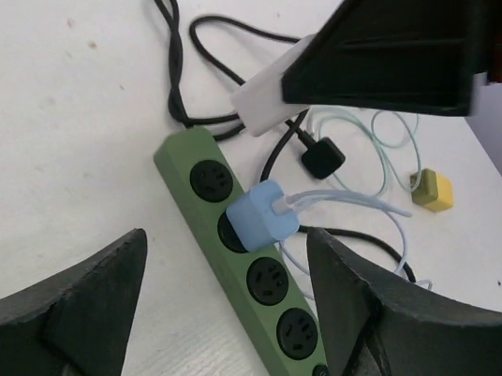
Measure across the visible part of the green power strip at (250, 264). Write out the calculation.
True span ≈ 5.1 cm
Edge pixels: (220, 282), (276, 250)
Span in the image = √((276 - 220)² + (282 - 250)²) = 64 px
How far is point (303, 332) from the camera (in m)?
0.276
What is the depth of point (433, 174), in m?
0.446
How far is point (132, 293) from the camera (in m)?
0.129
